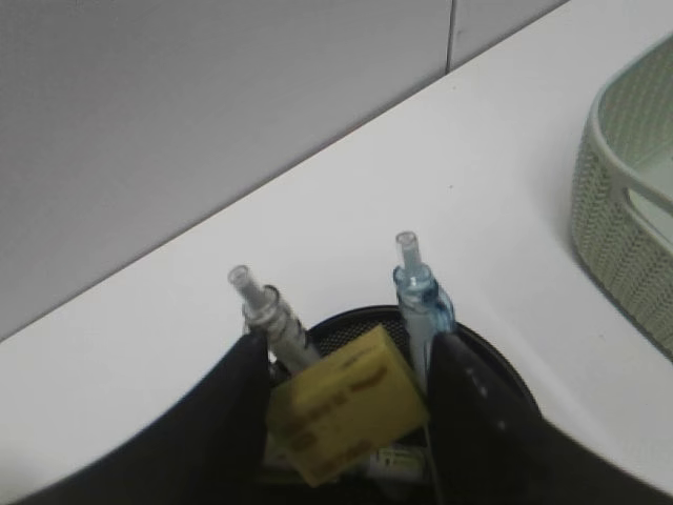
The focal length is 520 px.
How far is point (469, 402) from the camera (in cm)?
8.8
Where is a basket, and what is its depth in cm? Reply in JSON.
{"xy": [623, 183], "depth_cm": 18.3}
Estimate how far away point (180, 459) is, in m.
0.07
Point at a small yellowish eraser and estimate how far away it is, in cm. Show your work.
Location: (349, 405)
Edges: (281, 446), (410, 369)
Size in the image = √((410 - 281)² + (446 - 369)²) = 150 px
Physical size ≈ 3.3 cm
Depth = focal length × physical size / size in the image = 520 × 3.3 / 150 = 11.4 cm
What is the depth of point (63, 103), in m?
0.21
